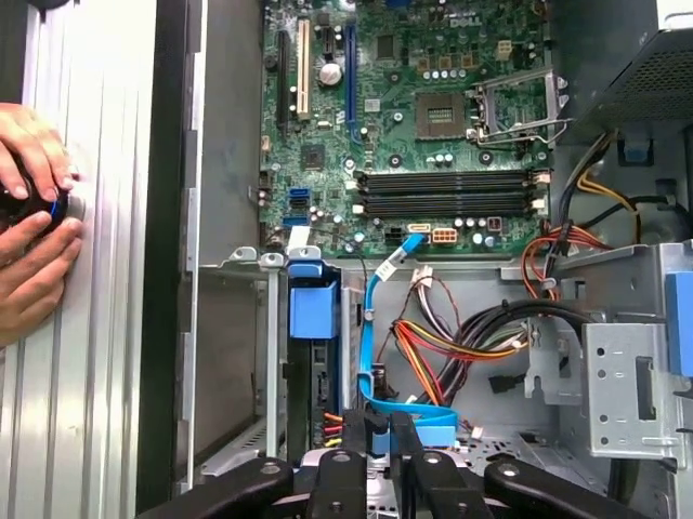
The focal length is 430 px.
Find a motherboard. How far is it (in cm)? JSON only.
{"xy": [405, 107], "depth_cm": 36.9}
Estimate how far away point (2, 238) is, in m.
0.373
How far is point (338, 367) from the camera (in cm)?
23.2
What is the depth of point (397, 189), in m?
0.357
